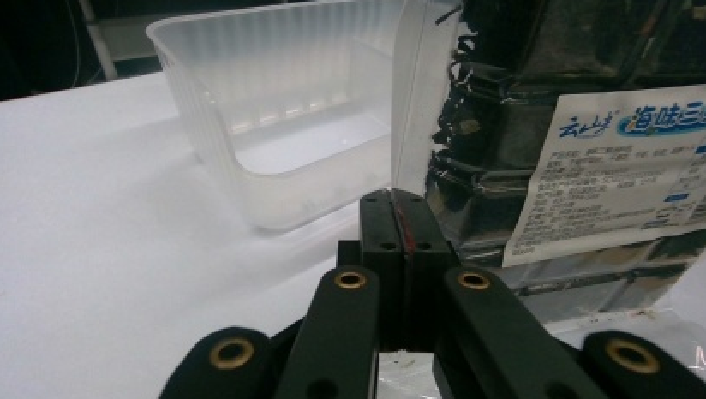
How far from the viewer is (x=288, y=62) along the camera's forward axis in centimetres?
31.3

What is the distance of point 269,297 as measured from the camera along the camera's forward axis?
0.198 m

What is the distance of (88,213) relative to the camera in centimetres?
23.4

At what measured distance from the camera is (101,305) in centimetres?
18.7

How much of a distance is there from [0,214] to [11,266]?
0.162 ft

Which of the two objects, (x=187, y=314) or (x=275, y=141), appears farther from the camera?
(x=275, y=141)

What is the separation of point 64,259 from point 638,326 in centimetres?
31.9

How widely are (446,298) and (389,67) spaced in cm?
27.5

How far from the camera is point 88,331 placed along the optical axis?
177mm

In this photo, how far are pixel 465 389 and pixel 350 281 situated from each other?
0.028m

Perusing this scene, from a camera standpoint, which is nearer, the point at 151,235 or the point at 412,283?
the point at 412,283

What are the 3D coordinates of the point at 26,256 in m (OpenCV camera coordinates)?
(-0.183, 0.032, 0.207)

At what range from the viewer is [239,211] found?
24.1cm

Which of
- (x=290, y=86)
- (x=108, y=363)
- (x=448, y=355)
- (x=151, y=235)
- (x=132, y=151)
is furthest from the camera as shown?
(x=290, y=86)

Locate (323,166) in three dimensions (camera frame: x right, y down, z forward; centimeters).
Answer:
(-1.7, -1.9, 21.2)

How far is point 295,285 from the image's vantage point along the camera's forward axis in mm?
205

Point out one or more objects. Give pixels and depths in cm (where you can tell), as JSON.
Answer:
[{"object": "tub", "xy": [281, 124], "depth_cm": 32.7}, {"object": "bag", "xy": [571, 141]}]

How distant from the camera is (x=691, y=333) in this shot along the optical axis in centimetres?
20.0
